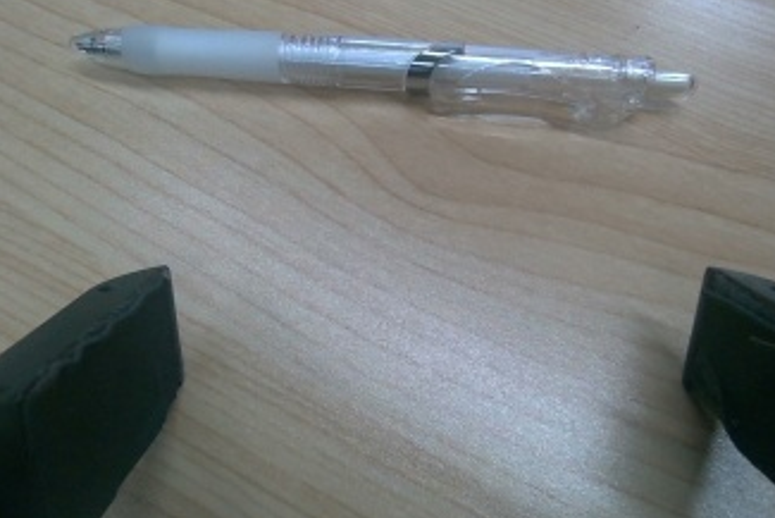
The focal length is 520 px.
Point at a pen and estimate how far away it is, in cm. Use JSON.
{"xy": [480, 82], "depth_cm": 12.1}
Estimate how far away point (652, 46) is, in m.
0.135
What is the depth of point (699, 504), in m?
0.088
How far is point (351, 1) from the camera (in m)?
0.144
